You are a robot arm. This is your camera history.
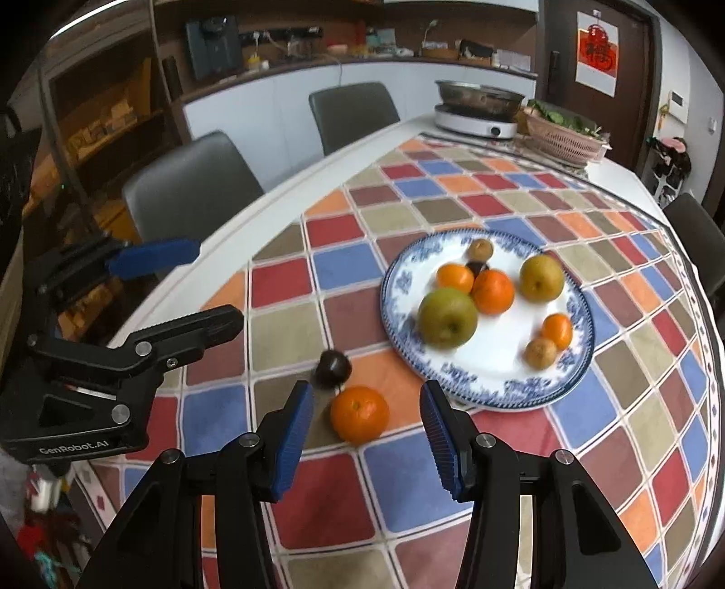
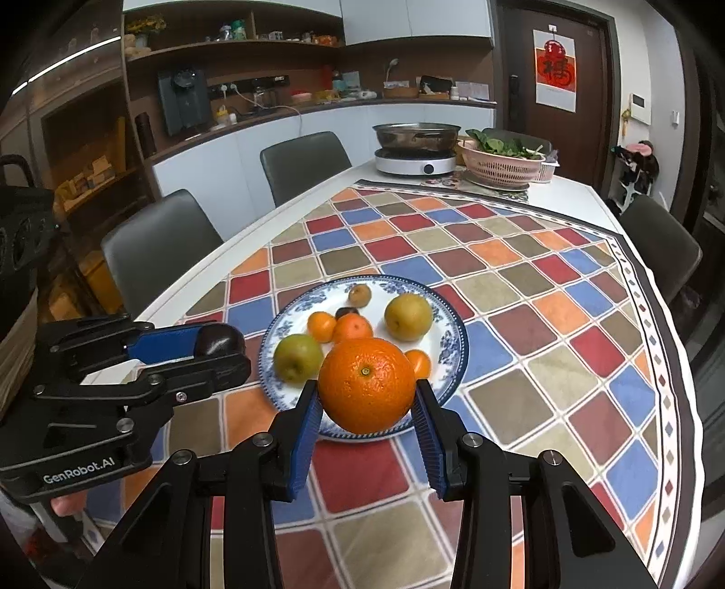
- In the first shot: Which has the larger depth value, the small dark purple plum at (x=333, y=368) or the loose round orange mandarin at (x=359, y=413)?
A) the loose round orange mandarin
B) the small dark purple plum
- B) the small dark purple plum
